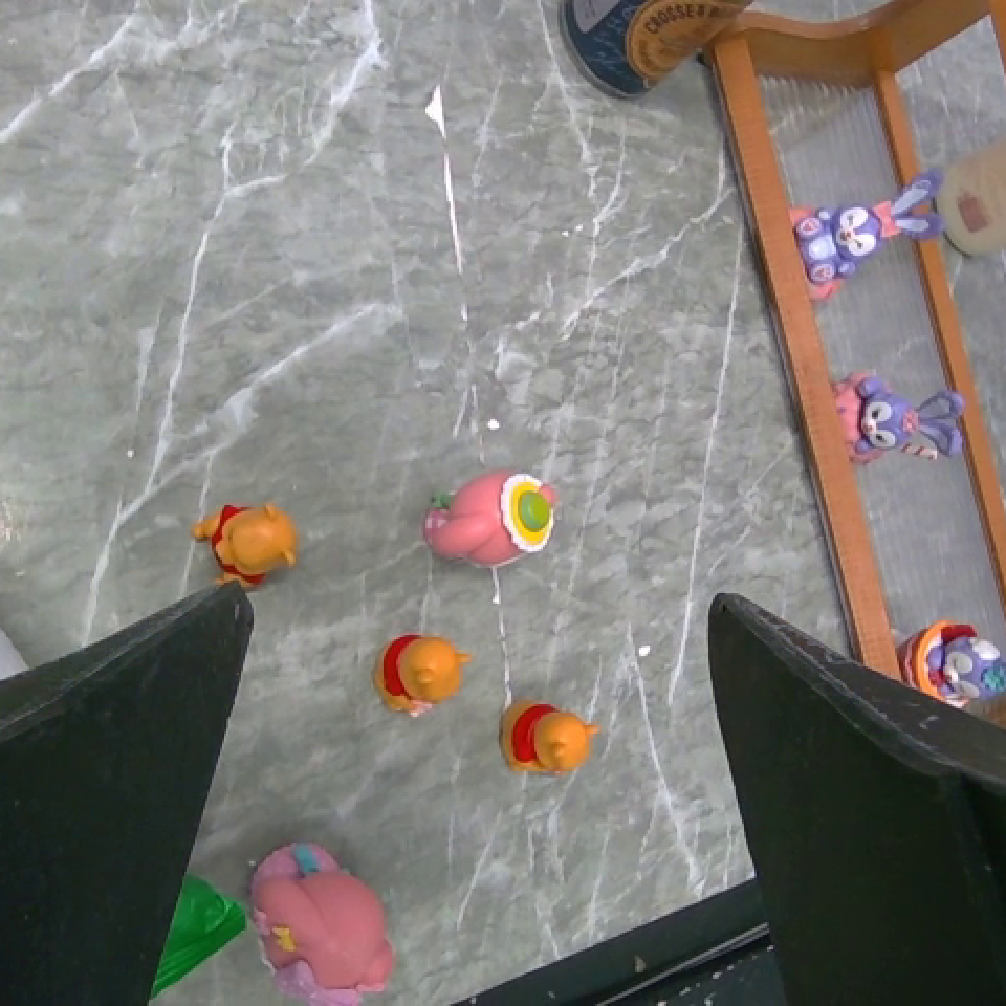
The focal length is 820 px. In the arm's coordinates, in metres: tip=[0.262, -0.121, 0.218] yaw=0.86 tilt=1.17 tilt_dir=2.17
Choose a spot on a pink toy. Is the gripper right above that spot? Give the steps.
Pink toy: pixel (321, 923)
Where the gripper would land: (215, 645)
Offset right in the image: about 0.031 m
Offset up in the image: about -0.093 m
Image right, in the arm's axes = (cos(yaw), sin(yaw)) = (cos(0.86), sin(0.86)) = (0.652, 0.758)
Image up, in the arm's axes = (-sin(yaw), cos(yaw)) = (-0.758, 0.652)
Move = offset right * image right + offset up * image up = 0.031 * (0.652, 0.758) + (-0.093) * (-0.758, 0.652) = (0.091, -0.037) m
New position = tip + move = (0.262, -0.121) + (0.091, -0.037) = (0.353, -0.158) m
Distance to move = sqrt(0.091^2 + (-0.037)^2) = 0.098 m
Lined up (within 0.02 m)? 0.098 >= 0.02, so no
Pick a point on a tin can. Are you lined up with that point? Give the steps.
Tin can: pixel (627, 42)
Where the gripper would land: (215, 645)
Offset right in the image: about 0.173 m
Offset up in the image: about 0.325 m
Image right, in the arm's axes = (cos(yaw), sin(yaw)) = (cos(0.86), sin(0.86)) = (0.652, 0.758)
Image up, in the arm's axes = (-sin(yaw), cos(yaw)) = (-0.758, 0.652)
Move = offset right * image right + offset up * image up = 0.173 * (0.652, 0.758) + 0.325 * (-0.758, 0.652) = (-0.134, 0.343) m
New position = tip + move = (0.262, -0.121) + (-0.134, 0.343) = (0.128, 0.222) m
Distance to move = sqrt((-0.134)^2 + 0.343^2) = 0.368 m
Lined up (within 0.02 m)? 0.368 >= 0.02, so no
